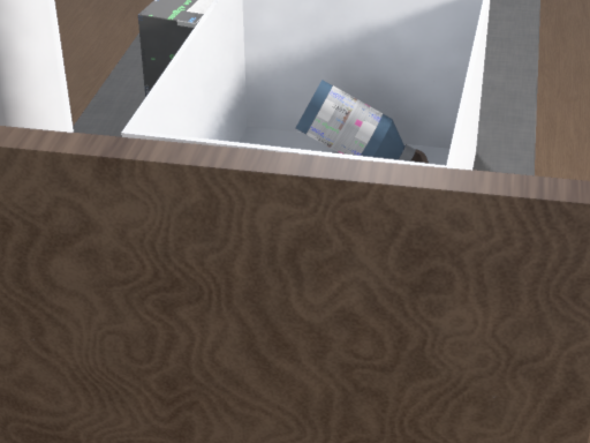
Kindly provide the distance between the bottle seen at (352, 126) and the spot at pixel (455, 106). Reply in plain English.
Roughly 0.15 metres.
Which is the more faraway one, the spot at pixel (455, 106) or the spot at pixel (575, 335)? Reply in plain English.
That would be the spot at pixel (455, 106).
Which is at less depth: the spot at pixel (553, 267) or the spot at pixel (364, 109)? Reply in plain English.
The spot at pixel (553, 267), by the look of it.
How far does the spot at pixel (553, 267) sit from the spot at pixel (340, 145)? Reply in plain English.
Around 0.79 metres, point to point.
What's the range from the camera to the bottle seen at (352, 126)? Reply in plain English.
Maybe 1.31 metres.
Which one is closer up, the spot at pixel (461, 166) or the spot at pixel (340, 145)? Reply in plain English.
The spot at pixel (461, 166).
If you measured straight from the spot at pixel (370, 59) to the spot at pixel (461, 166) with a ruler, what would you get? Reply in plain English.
Somewhere around 0.30 metres.
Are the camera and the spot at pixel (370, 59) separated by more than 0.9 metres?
Yes.
